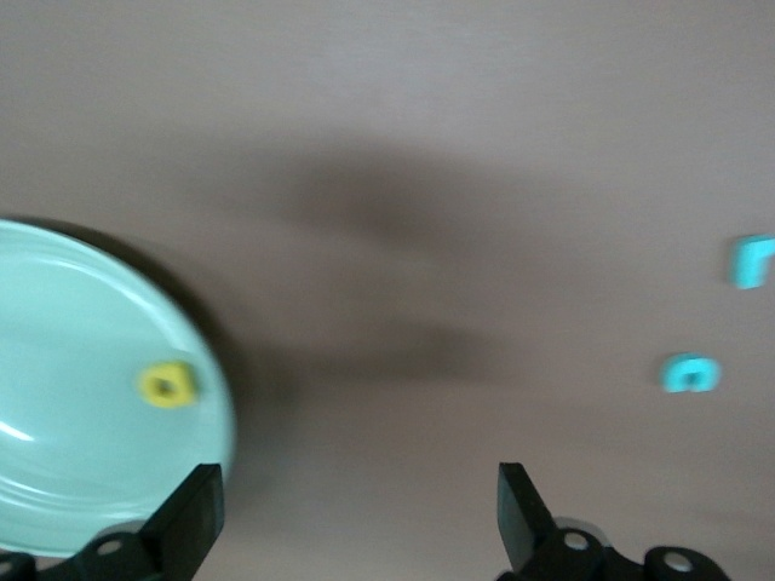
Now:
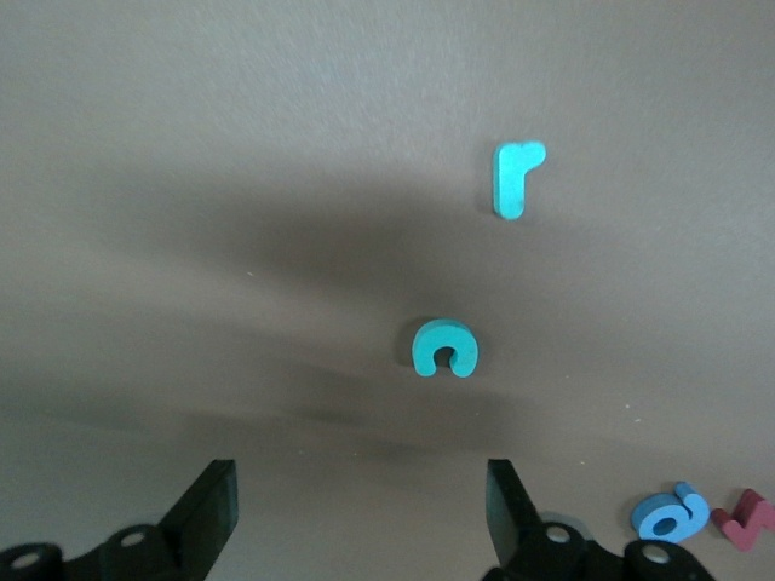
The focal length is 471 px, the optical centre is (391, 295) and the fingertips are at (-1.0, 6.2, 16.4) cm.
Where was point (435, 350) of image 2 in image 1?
[687, 376]
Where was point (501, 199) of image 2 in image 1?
[742, 277]
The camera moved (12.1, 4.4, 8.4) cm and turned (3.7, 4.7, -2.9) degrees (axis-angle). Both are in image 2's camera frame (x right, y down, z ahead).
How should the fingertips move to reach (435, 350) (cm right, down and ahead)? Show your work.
Match in image 1: (687, 376)
Lens distortion: small
Without the rotation = (687, 376) rotated by (-3.7, -4.7, 2.9) degrees = (634, 417)
Shift in x = 634 − 435 = 199 px
Pixels from centre = 634 − 391 = 243 px
Depth = (focal length × move right − pixels from centre × move ahead) ÷ shift = (471 × 12.1 − 243 × 8.4) ÷ 199 = (5699.1 − 2041.2) ÷ 199 = 3657.9 ÷ 199 = 18.4 cm
Right of the camera = (x − centre x) × depth ÷ focal length = (435 − 391) × 18.4 ÷ 471 = 1.7 cm
Down from the camera = (y − centre y) × depth ÷ focal length = (350 − 295) × 18.4 ÷ 471 = 2.1 cm
Offset = (right, down, depth) − fingertips = (1.7, 2.1, 18.4) − (-1.0, 6.2, 16.4) = (2.7, -4.1, 2.0) cm
Would the fingertips close on that exact spot? no
